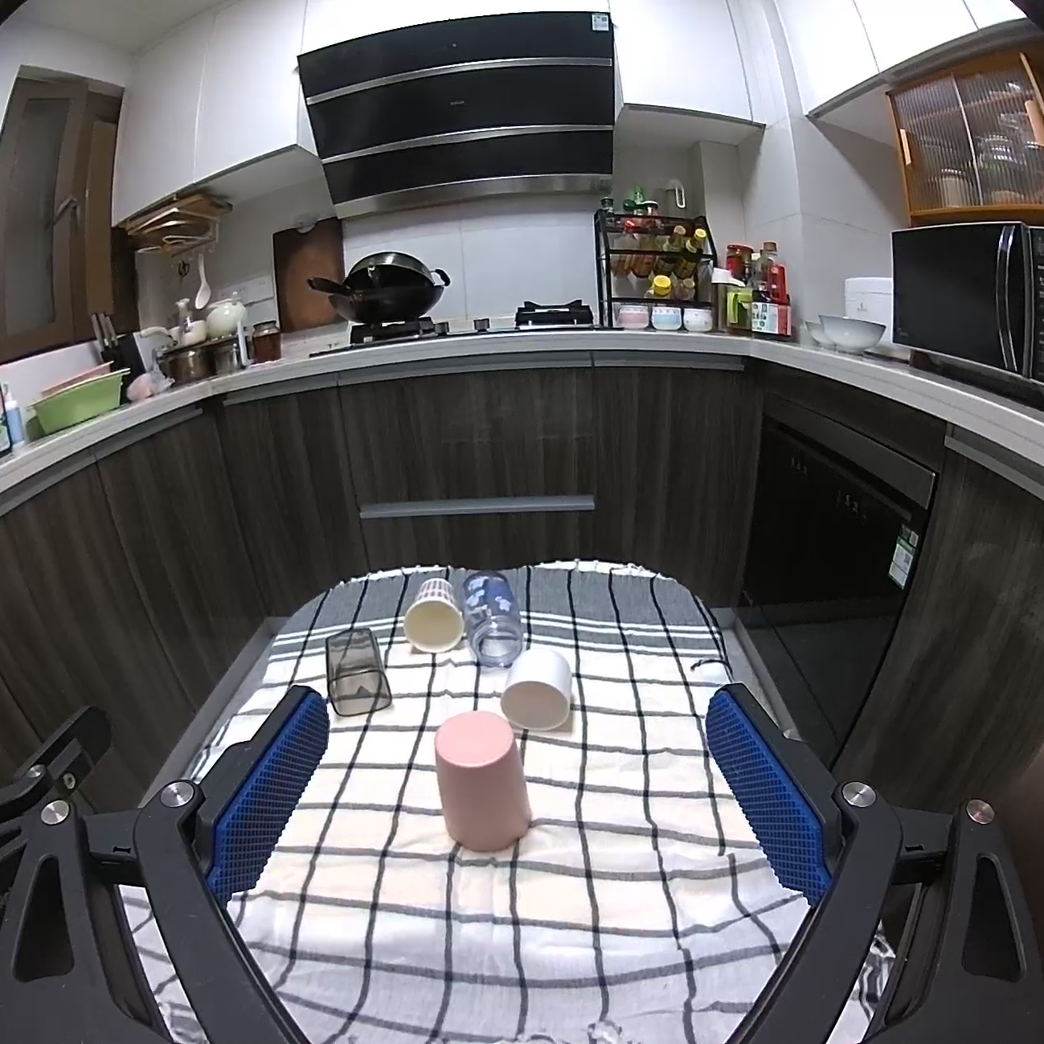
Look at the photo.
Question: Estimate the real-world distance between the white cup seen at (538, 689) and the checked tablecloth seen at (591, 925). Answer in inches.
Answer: 8.9in

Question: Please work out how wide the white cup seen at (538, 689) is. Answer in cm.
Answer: 6.4cm

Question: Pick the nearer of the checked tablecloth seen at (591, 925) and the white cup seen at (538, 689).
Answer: the checked tablecloth

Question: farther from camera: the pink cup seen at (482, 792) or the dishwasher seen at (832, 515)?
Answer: the dishwasher

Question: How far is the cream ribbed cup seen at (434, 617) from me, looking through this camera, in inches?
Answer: 23.3in

